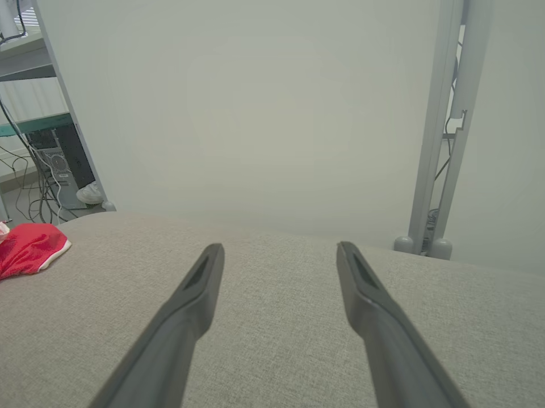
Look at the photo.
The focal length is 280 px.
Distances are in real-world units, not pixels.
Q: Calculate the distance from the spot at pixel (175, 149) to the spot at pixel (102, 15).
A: The estimated distance from the spot at pixel (102, 15) to the spot at pixel (175, 149) is 35.5 cm.
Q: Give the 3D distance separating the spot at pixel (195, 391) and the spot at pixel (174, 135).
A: The spot at pixel (195, 391) and the spot at pixel (174, 135) are 68.9 cm apart.
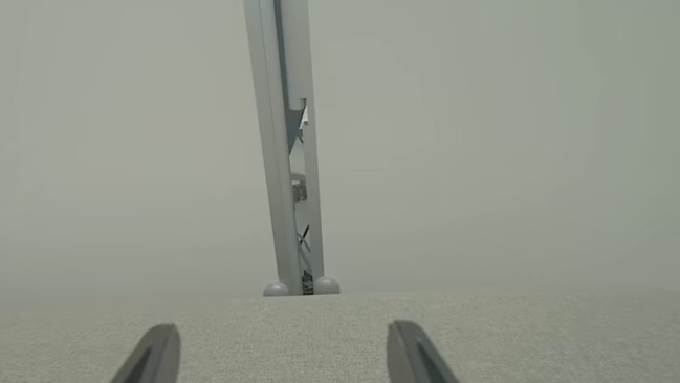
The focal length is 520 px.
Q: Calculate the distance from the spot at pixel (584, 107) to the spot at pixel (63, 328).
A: The estimated distance from the spot at pixel (63, 328) to the spot at pixel (584, 107) is 65.5 cm.
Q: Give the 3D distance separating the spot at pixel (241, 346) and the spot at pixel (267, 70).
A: The spot at pixel (241, 346) and the spot at pixel (267, 70) are 41.3 cm apart.
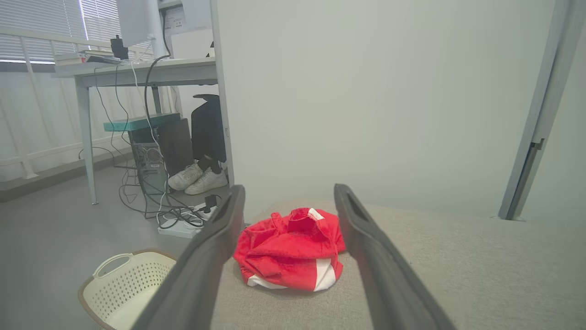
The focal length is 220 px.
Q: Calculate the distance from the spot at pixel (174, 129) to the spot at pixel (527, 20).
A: The estimated distance from the spot at pixel (527, 20) to the spot at pixel (174, 129) is 176.6 cm.
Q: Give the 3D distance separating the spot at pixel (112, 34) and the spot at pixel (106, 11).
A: The spot at pixel (112, 34) and the spot at pixel (106, 11) are 26.7 cm apart.
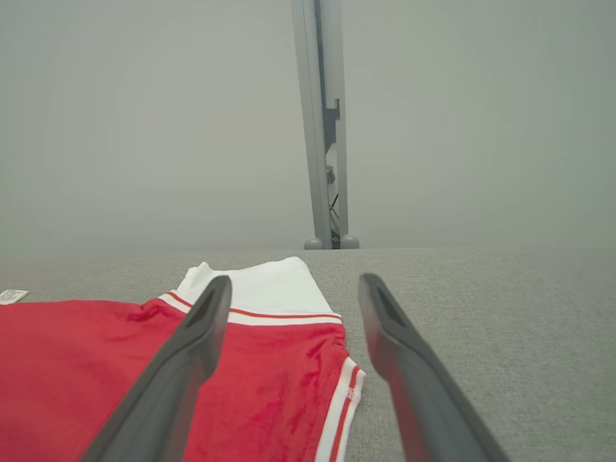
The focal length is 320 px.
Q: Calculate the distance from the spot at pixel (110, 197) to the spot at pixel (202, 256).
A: The estimated distance from the spot at pixel (202, 256) to the spot at pixel (110, 197) is 43.1 cm.
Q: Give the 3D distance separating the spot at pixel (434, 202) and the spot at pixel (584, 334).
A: The spot at pixel (434, 202) and the spot at pixel (584, 334) are 42.2 cm apart.
